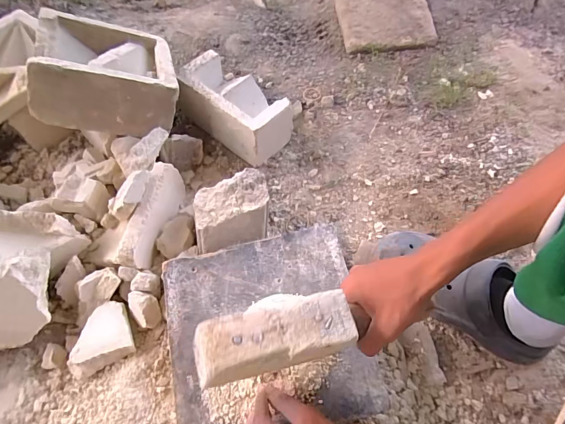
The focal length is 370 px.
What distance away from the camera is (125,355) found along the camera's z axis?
473 millimetres

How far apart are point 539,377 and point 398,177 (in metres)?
0.366

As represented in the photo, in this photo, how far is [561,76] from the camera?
75.5 centimetres

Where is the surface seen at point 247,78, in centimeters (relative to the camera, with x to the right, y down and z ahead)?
(-6.1, -23.9, 66.5)

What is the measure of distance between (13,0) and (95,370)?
0.851 m

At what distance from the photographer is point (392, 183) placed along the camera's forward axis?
2.155ft

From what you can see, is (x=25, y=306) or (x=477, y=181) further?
(x=477, y=181)

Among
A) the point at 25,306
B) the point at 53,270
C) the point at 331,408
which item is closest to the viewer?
the point at 331,408

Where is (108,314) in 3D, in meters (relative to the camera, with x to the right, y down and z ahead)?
(-0.227, 0.134, 0.487)

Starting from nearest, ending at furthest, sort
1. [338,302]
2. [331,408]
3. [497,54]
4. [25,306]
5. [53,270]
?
[338,302], [331,408], [25,306], [53,270], [497,54]

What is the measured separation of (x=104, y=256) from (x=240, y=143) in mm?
287

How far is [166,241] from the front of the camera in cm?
55.7

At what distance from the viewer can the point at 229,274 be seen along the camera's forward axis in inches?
19.70

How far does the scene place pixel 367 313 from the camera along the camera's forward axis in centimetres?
37.1

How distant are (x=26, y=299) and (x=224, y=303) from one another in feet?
0.807

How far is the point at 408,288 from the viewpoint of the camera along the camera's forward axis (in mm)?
351

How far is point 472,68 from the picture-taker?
773mm

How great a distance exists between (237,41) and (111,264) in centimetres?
55.3

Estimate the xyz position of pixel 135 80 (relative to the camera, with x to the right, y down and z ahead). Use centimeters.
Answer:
(-21.7, -19.5, 55.7)

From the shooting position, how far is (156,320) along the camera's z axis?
1.635ft

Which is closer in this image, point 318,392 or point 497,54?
point 318,392

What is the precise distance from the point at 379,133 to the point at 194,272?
1.470ft

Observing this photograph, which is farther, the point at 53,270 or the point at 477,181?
the point at 477,181
